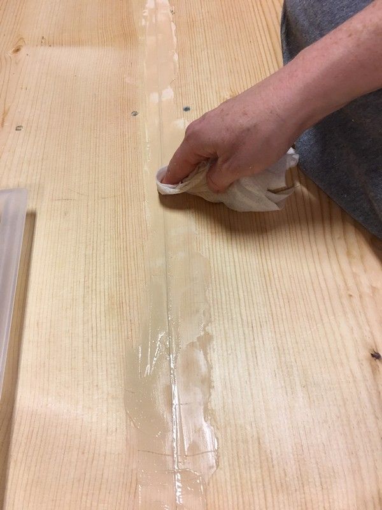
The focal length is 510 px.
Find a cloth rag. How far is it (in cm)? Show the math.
Pixel: (239, 189)
Endpoints: (158, 188), (291, 188)
Size in the image = 291 - 158 = 133 px
Actual size ≈ 17.0 cm
Distance from the camera = focal length · actual size / size in the image = 510 · 17.0 / 133 = 65.2 cm
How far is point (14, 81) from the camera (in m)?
0.787
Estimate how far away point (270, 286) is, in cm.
63.6
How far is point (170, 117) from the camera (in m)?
0.752
